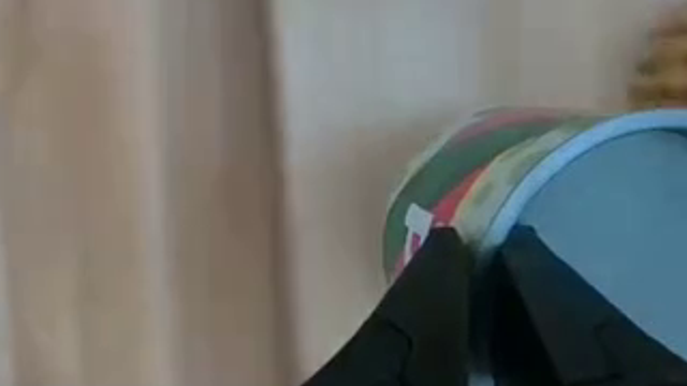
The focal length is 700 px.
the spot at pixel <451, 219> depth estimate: 11.3cm
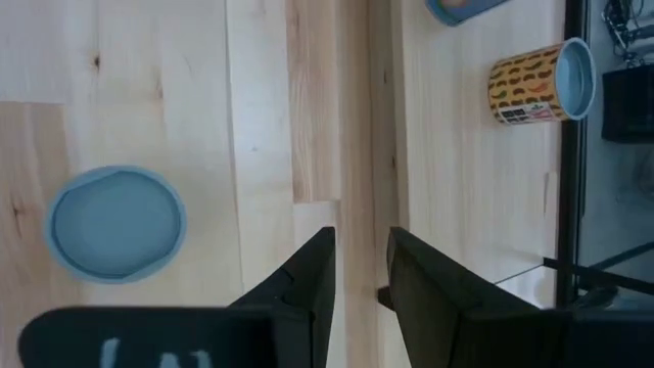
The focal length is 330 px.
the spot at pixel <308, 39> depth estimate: 26.4cm
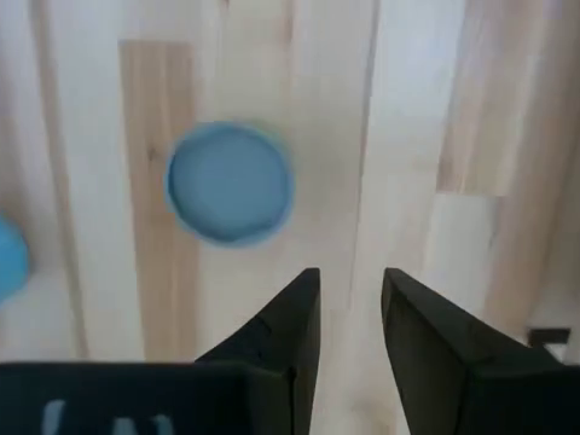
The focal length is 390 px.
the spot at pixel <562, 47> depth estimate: 19.9cm
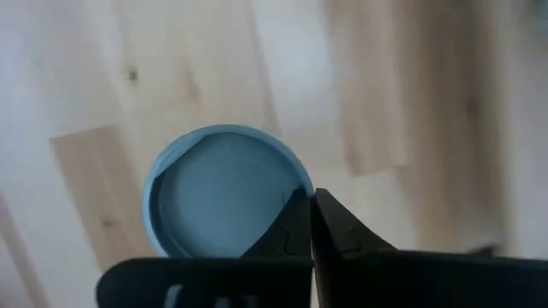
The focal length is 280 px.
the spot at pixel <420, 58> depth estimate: 18.8cm
